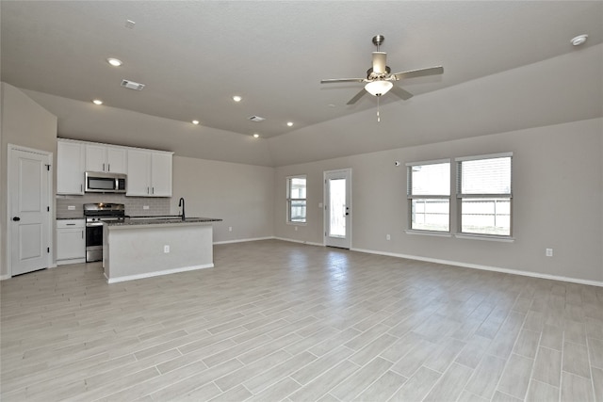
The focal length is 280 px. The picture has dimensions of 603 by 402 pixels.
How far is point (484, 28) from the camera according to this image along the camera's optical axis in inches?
114

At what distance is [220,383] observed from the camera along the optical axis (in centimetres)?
192

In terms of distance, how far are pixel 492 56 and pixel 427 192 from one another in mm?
3065

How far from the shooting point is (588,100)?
158 inches

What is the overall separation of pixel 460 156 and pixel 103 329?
6164 mm

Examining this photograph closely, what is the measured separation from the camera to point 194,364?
7.01 feet

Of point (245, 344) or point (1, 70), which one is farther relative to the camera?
point (1, 70)

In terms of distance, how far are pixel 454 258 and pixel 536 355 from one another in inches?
137

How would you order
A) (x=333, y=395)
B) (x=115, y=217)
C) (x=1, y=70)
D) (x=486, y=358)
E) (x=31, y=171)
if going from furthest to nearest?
(x=115, y=217) > (x=31, y=171) > (x=1, y=70) > (x=486, y=358) > (x=333, y=395)

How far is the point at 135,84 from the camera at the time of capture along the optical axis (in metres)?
4.36

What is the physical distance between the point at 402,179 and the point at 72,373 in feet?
20.2

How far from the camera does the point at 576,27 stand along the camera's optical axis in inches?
114

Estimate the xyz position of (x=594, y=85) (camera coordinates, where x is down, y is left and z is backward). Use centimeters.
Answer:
(-157, -396, -380)

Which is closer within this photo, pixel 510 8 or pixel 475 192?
pixel 510 8

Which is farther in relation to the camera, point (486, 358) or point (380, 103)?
point (380, 103)

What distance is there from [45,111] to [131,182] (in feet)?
6.47

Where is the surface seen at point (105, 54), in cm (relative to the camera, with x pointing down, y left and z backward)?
(-182, 241, -347)

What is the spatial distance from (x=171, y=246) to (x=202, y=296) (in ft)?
5.13

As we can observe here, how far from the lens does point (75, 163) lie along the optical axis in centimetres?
579

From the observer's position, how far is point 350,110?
5.66 metres

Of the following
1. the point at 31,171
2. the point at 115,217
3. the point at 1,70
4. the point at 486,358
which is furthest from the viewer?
the point at 115,217

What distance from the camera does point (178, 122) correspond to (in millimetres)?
6492

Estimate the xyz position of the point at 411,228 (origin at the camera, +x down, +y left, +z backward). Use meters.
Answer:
(0.61, -2.45, -6.25)
